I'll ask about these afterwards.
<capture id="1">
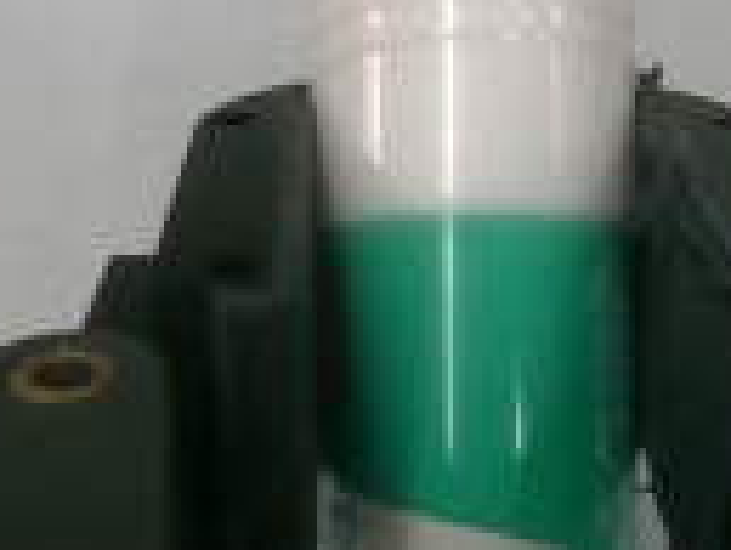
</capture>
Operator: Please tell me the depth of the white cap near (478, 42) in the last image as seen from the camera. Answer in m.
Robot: The white cap near (478, 42) in the last image sits about 0.086 meters away.
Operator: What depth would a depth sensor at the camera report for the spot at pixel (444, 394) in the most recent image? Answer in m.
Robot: It's 0.081 meters away.
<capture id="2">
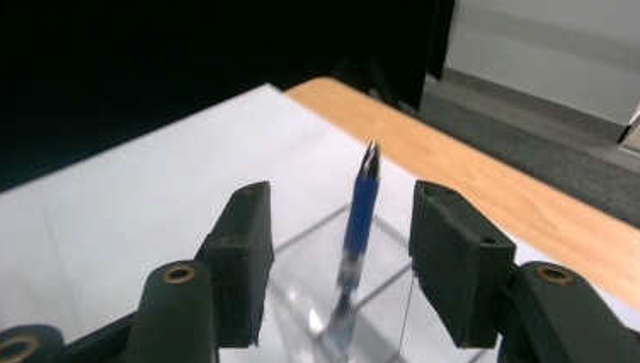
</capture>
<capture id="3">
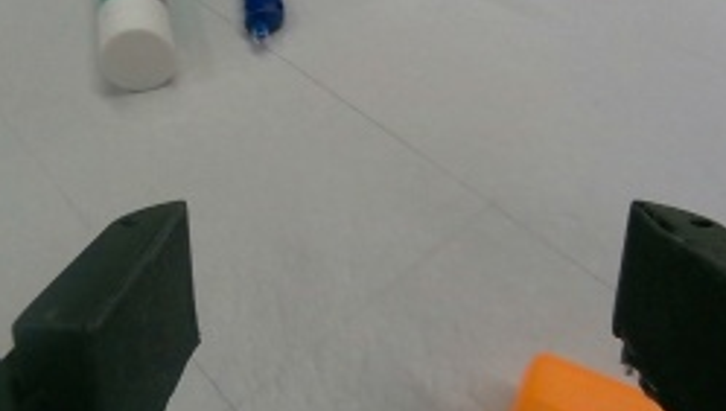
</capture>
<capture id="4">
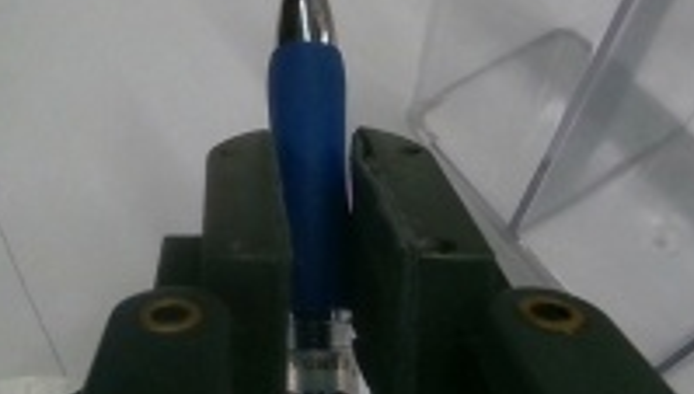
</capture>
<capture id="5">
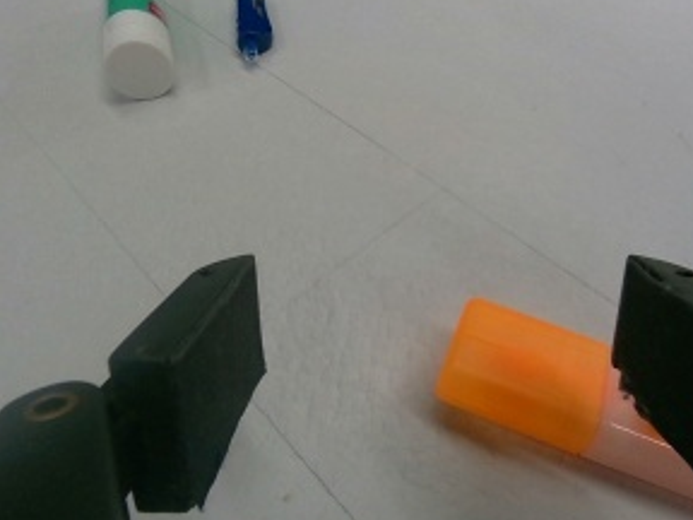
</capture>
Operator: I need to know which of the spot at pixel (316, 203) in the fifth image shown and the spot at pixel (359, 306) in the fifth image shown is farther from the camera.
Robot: The spot at pixel (316, 203) in the fifth image shown is more distant.
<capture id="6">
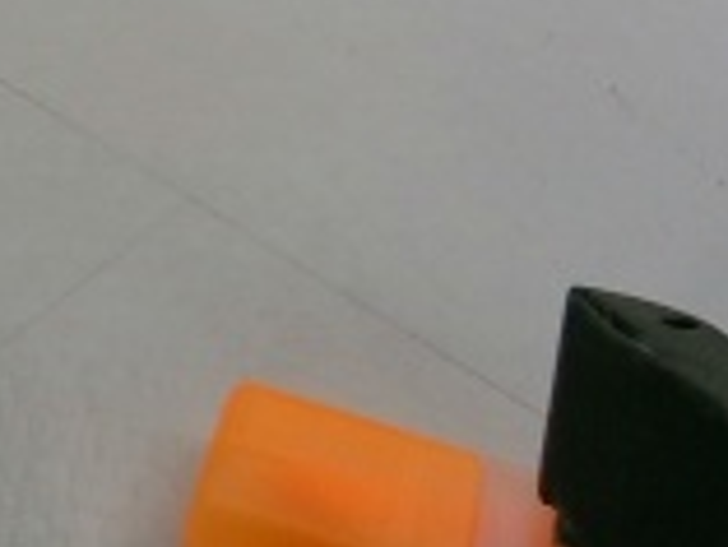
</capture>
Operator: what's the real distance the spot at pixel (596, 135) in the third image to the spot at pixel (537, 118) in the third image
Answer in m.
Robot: ~0.019 meters
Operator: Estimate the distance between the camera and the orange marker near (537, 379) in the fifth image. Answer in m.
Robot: Close to 0.115 meters.
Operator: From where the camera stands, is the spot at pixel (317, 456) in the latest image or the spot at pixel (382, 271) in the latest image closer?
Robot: The spot at pixel (317, 456) in the latest image.
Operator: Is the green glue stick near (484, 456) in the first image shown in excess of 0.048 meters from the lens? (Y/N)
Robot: Y
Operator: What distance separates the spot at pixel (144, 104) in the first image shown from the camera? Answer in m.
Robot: Somewhere near 0.174 meters.
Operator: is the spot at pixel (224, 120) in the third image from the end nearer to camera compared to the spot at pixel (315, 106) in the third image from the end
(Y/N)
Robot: N
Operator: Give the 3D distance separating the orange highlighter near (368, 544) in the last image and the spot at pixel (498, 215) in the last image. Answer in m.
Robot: 0.090 meters or so.
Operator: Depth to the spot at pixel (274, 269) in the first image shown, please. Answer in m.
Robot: It's roughly 0.078 meters from the lens.
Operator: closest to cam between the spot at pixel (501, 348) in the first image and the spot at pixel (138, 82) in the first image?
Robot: Closer: the spot at pixel (501, 348) in the first image
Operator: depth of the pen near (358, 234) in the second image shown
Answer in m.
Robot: It's roughly 0.176 meters from the lens.
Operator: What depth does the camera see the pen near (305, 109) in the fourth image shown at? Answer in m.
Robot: I'd say 0.093 meters.
